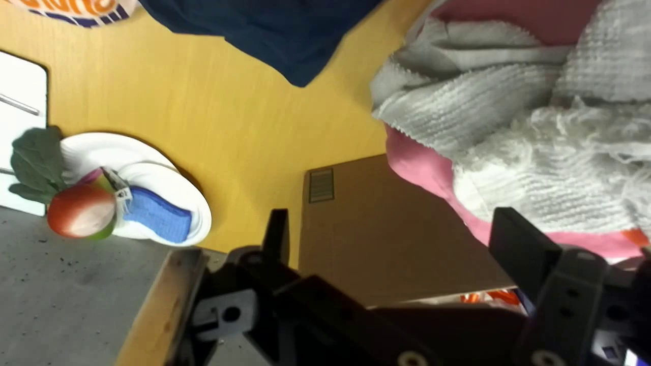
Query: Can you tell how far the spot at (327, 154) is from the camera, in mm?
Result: 591 mm.
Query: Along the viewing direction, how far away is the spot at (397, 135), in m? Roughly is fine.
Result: 0.32 m.
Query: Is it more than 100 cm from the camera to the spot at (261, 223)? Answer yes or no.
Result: No.
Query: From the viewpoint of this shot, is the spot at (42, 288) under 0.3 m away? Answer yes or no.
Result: No.
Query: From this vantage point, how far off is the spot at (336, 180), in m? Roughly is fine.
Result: 0.58 m.
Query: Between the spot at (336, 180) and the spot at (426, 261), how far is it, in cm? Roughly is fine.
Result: 21 cm.
